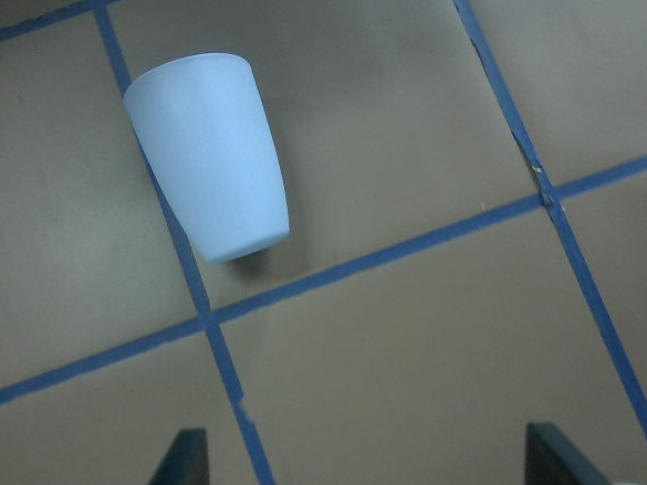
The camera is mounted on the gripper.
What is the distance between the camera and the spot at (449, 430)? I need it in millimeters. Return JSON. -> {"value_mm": 321}
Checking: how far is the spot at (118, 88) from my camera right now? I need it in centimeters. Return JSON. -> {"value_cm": 35}
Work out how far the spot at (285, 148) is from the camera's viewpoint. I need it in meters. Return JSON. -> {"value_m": 0.35}
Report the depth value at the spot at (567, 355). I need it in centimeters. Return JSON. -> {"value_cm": 33}
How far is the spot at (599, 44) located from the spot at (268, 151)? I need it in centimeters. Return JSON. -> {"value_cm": 25}
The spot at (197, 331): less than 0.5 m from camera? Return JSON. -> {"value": true}
